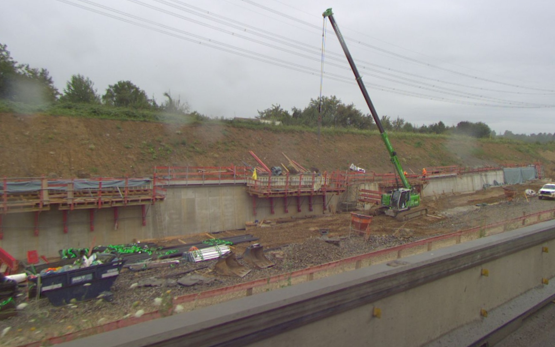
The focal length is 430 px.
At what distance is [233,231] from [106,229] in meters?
9.21

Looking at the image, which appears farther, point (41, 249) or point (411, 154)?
point (411, 154)

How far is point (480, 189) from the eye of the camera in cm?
6165

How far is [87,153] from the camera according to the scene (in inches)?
1390

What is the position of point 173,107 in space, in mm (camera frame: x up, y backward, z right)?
(8324, -55210, -13581)

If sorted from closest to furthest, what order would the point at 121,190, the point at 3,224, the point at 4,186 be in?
the point at 4,186 < the point at 3,224 < the point at 121,190

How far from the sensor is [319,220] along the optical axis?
36970mm

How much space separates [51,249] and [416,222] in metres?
29.0

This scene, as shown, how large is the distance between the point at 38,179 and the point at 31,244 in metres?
4.16

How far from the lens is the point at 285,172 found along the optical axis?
45287 millimetres

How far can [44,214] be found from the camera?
28.7 metres

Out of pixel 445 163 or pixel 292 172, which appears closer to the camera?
pixel 292 172

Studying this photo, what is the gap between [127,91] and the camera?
65.6m

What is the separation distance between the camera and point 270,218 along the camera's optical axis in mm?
39745

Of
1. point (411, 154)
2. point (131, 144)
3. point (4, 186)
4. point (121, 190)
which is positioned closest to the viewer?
point (4, 186)

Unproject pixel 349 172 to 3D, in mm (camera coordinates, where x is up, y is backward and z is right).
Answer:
(110, -47518, 8085)

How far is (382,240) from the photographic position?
29.0 metres

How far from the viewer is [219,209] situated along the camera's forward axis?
3716cm

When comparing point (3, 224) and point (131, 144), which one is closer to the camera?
point (3, 224)

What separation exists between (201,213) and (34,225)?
12473mm

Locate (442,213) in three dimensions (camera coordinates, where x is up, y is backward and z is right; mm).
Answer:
(-3802, -42989, 16510)

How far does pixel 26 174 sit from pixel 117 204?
7605 mm

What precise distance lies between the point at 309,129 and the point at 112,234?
33382mm
